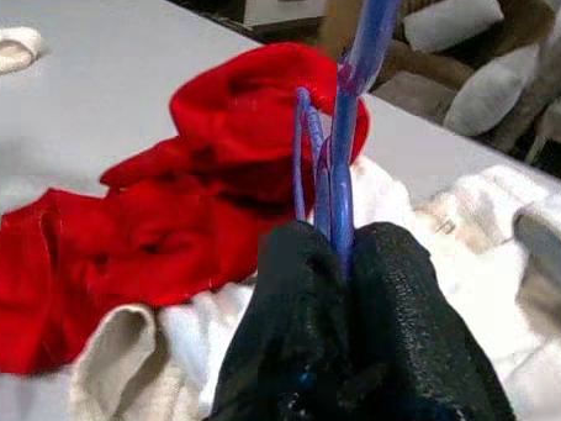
Please compare the spot at (106, 326) and the spot at (503, 247) and say which is nearer to the camera.
A) the spot at (106, 326)
B) the spot at (503, 247)
A) the spot at (106, 326)

Tell me how far into the scene the spot at (289, 48) sits, measured from the camera.
A) 68.5 cm
B) 14.5 cm
C) 6.7 cm
D) 31.6 cm
D) 31.6 cm

How much distance separates the camera from the spot at (294, 294)?
A) 3.2 cm
B) 6.8 cm
B) 6.8 cm

Tell me the distance between the camera and the spot at (15, 405).
A) 30.3 cm
B) 16.0 cm
A) 30.3 cm

Camera-to-spot at (159, 264) range?
A) 30.3 cm
B) 49.7 cm
A) 30.3 cm

Let me check the distance from the spot at (289, 48) to the spot at (15, 405).
A) 14.3 cm
B) 27.3 cm
B) 27.3 cm

Compute the depth of the spot at (218, 132) in camera coordinates.
A) 31.7 cm
B) 53.2 cm
A) 31.7 cm

